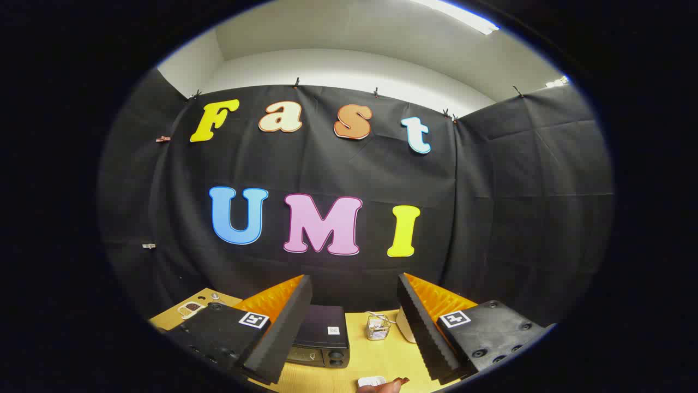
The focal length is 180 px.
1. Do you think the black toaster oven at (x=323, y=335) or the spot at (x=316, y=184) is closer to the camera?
black toaster oven at (x=323, y=335)
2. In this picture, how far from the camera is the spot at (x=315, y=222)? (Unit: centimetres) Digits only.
77.6
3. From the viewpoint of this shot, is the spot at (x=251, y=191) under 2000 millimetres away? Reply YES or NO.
YES
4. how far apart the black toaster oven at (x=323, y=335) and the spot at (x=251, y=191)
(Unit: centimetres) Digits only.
73.2
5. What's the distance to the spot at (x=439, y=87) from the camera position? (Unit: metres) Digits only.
1.130
